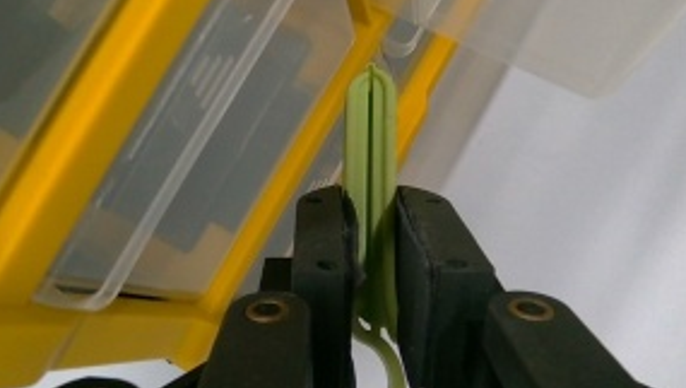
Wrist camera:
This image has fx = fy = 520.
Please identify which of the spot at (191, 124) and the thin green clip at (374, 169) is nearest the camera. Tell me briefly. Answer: The thin green clip at (374, 169) is the nearer one.
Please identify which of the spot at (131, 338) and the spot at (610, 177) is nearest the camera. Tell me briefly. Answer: The spot at (131, 338) is the nearer one.
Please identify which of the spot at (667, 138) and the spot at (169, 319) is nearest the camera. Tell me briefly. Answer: The spot at (169, 319) is the nearer one.
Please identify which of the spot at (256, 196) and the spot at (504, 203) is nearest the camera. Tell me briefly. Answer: The spot at (256, 196) is the nearer one.
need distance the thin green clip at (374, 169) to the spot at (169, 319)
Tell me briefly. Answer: approx 8.9 centimeters
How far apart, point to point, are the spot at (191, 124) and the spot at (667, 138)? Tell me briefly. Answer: I get 26.2 centimeters.
